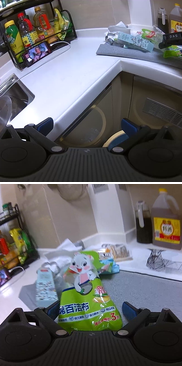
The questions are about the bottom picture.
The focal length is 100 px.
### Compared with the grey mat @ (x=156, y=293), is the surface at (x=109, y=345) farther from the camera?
No

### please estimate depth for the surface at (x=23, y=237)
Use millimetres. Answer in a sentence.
The range from the camera to the surface at (x=23, y=237) is 498 millimetres.

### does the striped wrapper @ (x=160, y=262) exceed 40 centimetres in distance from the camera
No

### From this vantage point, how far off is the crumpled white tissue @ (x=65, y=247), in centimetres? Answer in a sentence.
The crumpled white tissue @ (x=65, y=247) sits 36.7 centimetres from the camera.

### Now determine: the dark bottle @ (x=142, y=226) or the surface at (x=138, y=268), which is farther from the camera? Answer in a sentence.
Of the dark bottle @ (x=142, y=226) and the surface at (x=138, y=268), the one with the larger depth is the dark bottle @ (x=142, y=226).

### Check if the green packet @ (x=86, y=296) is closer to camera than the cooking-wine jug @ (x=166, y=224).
Yes

